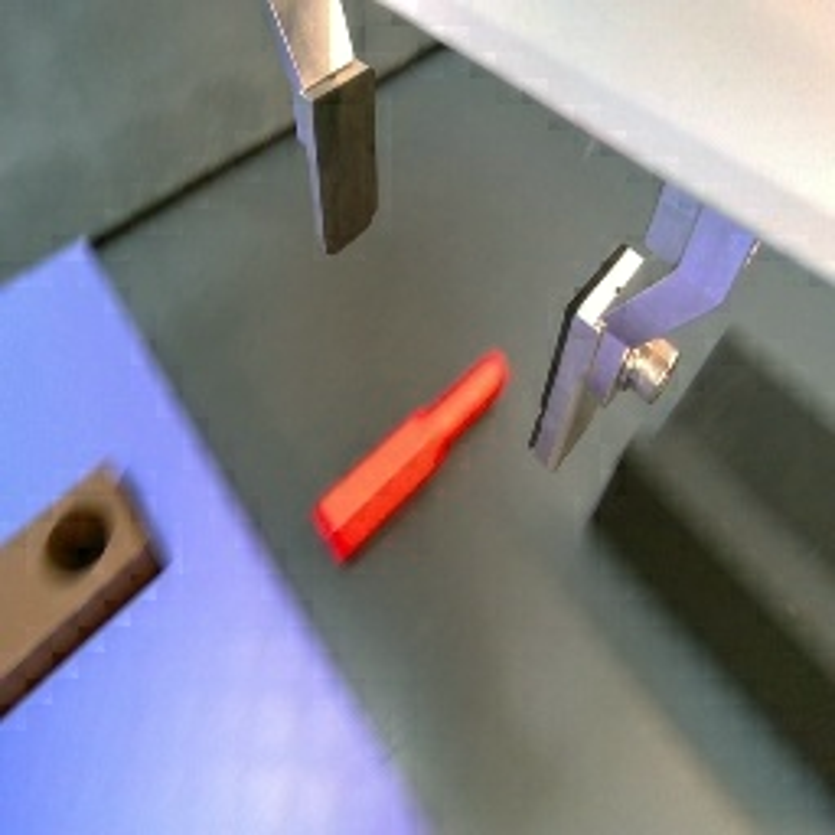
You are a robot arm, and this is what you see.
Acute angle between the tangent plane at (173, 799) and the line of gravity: 90°
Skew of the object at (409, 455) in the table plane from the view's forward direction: 45°
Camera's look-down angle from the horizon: 55°
